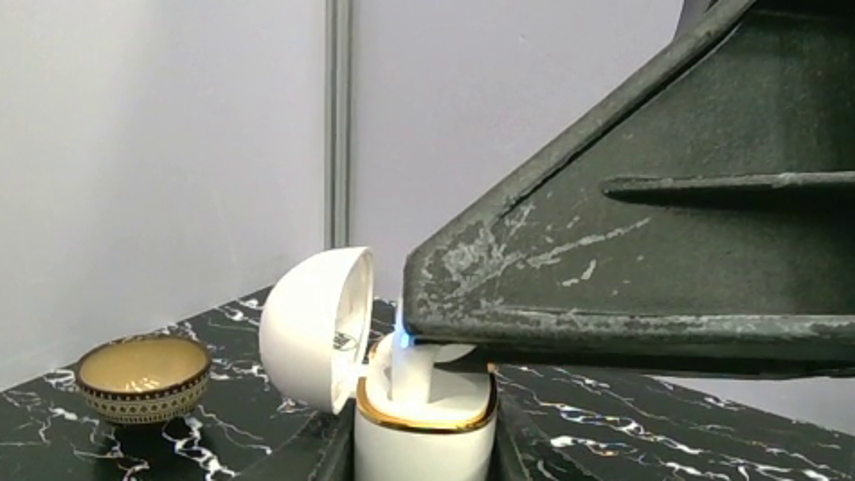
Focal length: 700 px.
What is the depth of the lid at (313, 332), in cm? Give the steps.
Physical size ≈ 2.7 cm
Opposite edges: (304, 403), (325, 253)
Size in pixels = √((325 - 304)² + (403 - 253)²) = 151 px
Distance = focal length · physical size / size in pixels = 700 · 2.7 / 151 = 12.5 cm
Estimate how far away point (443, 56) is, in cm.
85.8
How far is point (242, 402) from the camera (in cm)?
67.1
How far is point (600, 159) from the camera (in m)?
0.11
